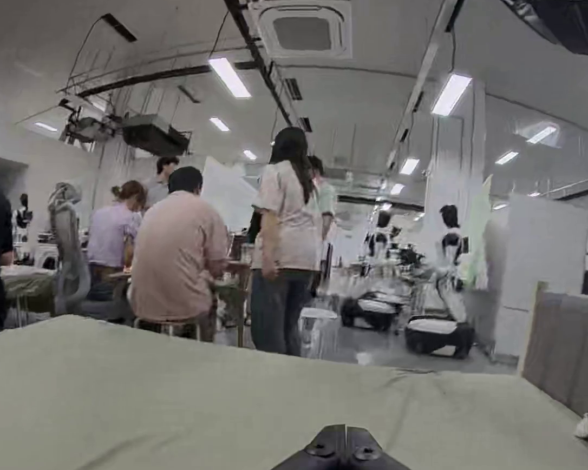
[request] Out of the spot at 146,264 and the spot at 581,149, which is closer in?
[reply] spot at 146,264
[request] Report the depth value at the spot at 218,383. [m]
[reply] 0.74
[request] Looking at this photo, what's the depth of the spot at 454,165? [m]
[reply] 5.45
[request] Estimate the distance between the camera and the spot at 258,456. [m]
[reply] 0.44
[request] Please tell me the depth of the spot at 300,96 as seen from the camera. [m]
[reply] 7.01
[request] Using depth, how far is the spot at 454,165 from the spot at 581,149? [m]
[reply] 3.77
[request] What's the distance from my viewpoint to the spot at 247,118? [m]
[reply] 7.30
